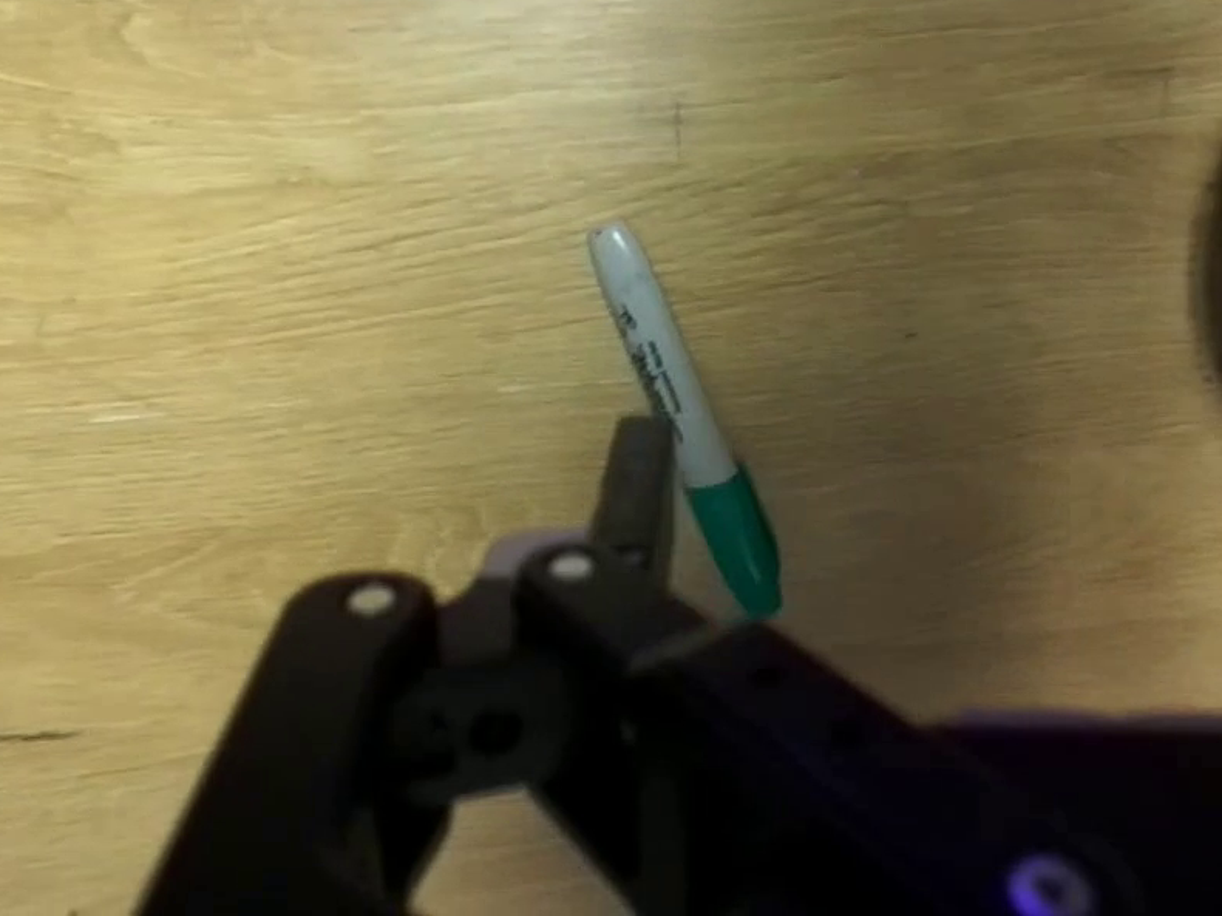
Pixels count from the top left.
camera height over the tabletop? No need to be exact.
around 353 millimetres
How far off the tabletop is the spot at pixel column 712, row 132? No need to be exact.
around 0 millimetres
